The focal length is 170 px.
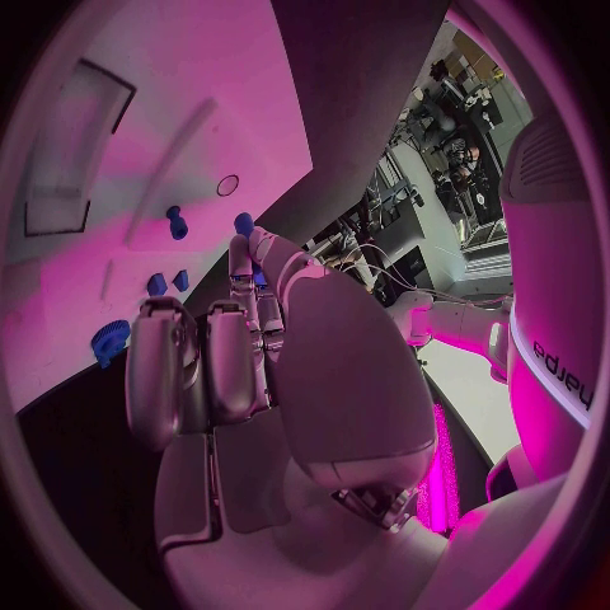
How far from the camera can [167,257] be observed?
5.75 inches

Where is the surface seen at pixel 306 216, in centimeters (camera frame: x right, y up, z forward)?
(1.6, 16.9, 39.0)

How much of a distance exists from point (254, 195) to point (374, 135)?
0.22 metres

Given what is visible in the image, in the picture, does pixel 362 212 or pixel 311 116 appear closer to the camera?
pixel 311 116

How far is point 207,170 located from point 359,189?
0.49m

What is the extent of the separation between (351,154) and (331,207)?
21.1 cm

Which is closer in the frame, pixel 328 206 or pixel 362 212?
pixel 328 206

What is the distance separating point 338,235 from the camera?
5.098ft

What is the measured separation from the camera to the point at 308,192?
0.917ft

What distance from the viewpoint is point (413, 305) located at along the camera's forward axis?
39.0 cm

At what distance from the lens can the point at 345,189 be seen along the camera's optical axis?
0.39m

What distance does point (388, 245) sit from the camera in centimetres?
139.4

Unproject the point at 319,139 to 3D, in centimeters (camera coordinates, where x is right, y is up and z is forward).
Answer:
(2.3, 15.6, 16.6)

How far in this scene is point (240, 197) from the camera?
0.16 metres

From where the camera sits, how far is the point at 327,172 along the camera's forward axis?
0.828 ft

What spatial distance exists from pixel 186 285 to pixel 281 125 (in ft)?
0.61

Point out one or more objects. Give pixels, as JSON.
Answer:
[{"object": "gear", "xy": [111, 338]}]

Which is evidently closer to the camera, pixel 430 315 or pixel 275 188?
pixel 275 188
